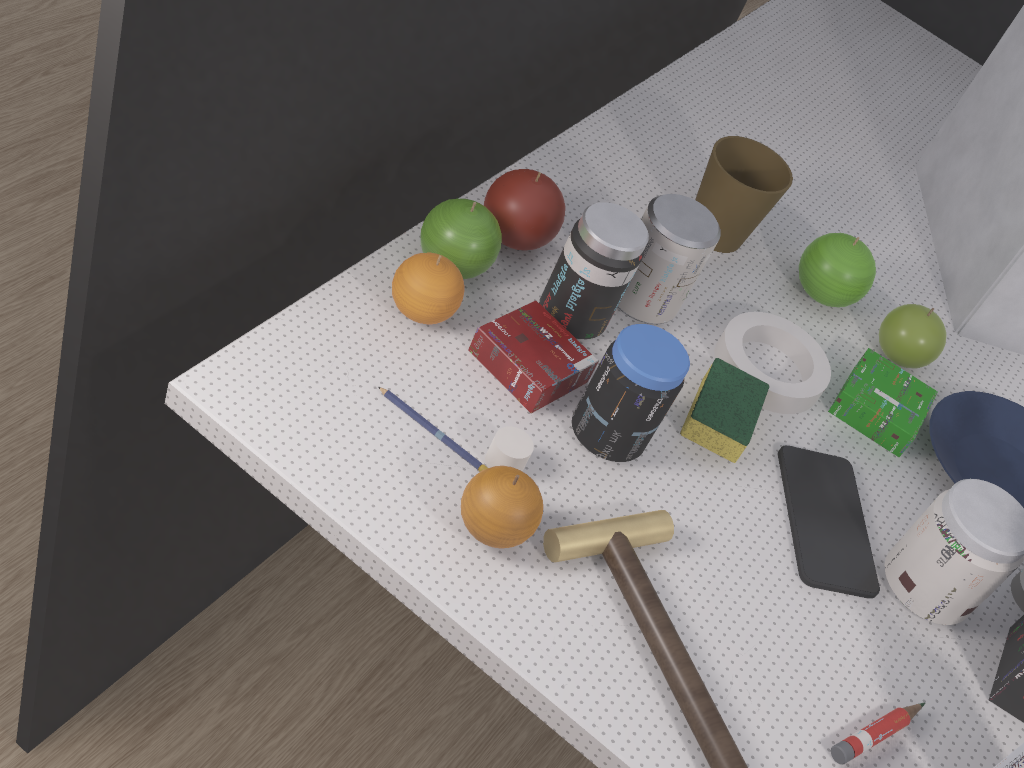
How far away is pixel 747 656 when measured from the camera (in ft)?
3.539

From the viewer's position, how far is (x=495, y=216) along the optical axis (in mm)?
1286

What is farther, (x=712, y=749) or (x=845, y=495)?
(x=845, y=495)

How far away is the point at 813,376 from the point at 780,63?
1.990 feet

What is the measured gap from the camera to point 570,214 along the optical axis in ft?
4.569

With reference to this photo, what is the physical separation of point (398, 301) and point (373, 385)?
8.7 centimetres

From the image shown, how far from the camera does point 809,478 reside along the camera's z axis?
1.228 metres

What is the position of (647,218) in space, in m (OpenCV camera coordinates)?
(0.126, -0.154, 1.253)

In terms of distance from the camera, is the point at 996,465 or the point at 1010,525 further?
the point at 996,465

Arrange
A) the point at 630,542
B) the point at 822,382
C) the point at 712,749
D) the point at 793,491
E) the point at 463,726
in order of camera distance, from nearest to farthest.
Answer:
the point at 712,749
the point at 630,542
the point at 793,491
the point at 822,382
the point at 463,726

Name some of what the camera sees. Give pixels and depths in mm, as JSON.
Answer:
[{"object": "phone", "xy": [827, 523], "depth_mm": 1197}, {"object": "can", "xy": [670, 257], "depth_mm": 1249}]

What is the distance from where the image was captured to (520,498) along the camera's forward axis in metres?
1.036

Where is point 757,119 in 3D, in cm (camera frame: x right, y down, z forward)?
(29.8, -32.1, 163.6)

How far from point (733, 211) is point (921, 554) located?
42.0 cm

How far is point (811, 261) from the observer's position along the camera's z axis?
1390 mm

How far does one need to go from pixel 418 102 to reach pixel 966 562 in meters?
0.679

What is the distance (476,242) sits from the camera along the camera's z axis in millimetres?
1223

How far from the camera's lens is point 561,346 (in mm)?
1207
